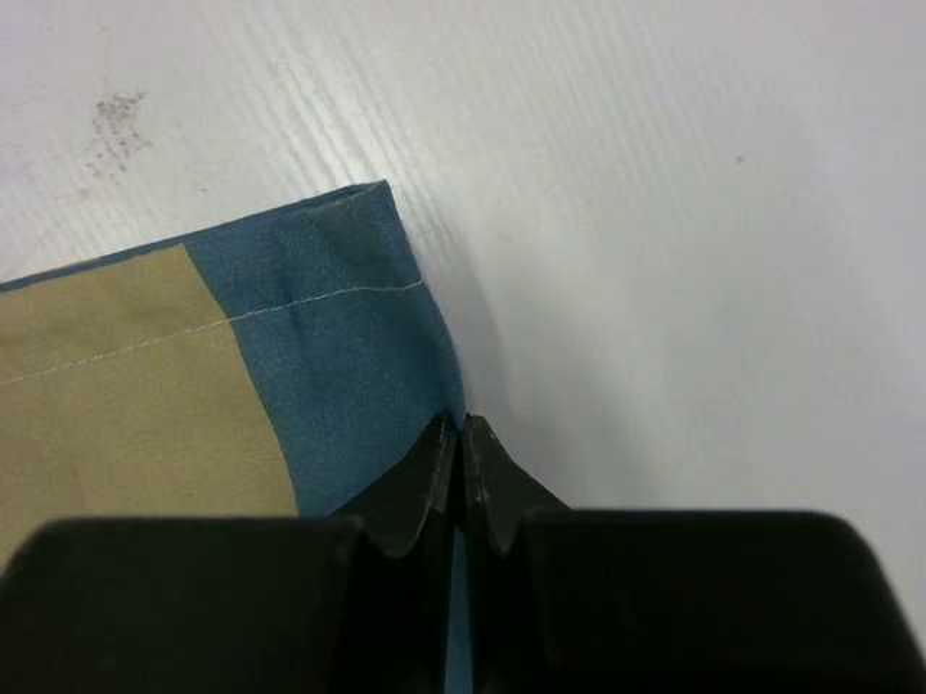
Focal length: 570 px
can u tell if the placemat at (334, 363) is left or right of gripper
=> left
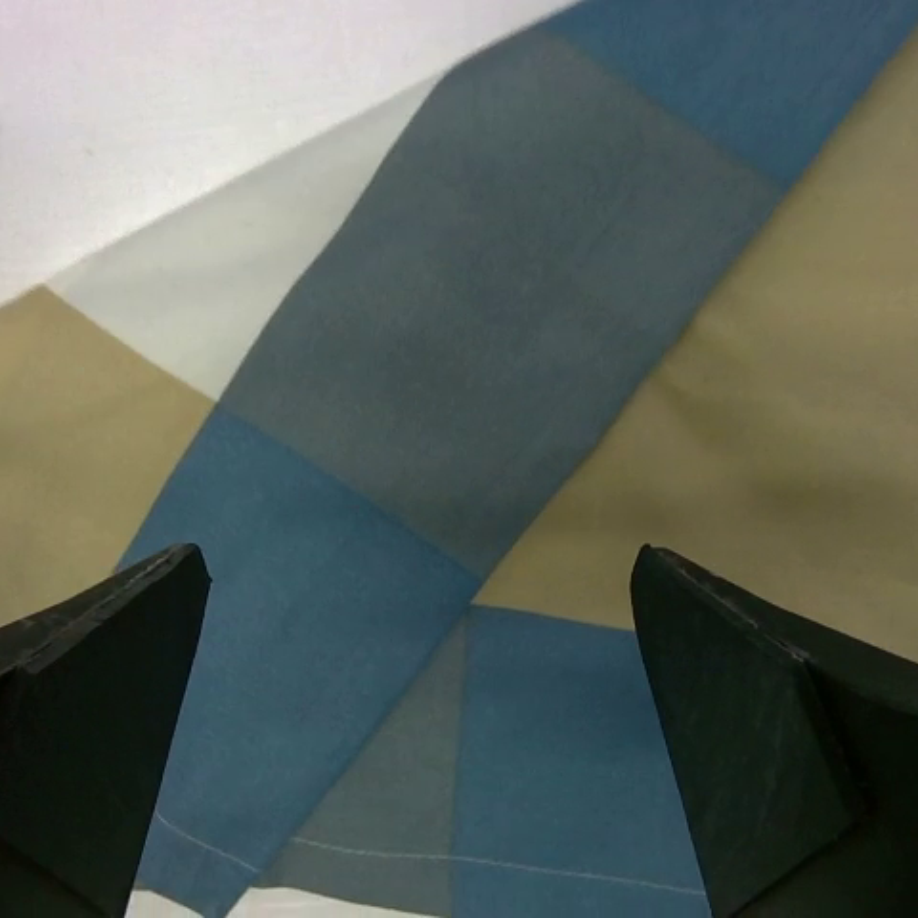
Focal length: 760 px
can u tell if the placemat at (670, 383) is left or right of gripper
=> right
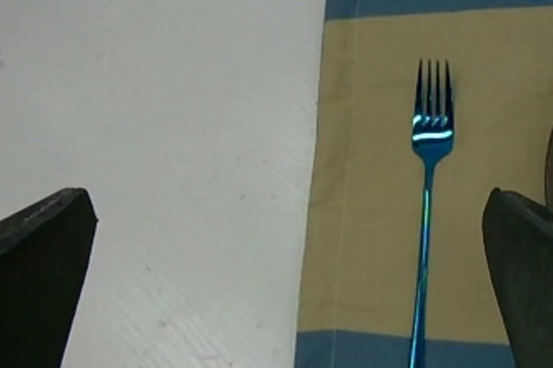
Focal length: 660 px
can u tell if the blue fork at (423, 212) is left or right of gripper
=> right
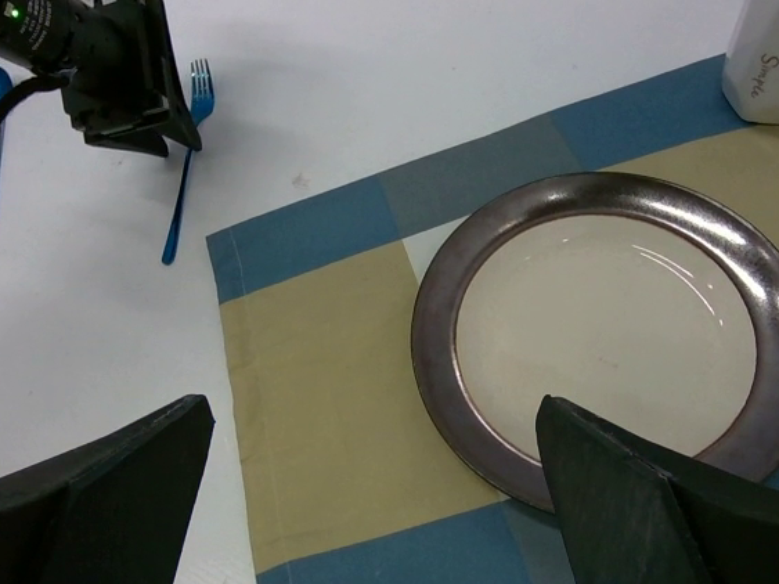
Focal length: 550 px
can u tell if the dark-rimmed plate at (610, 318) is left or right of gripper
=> right
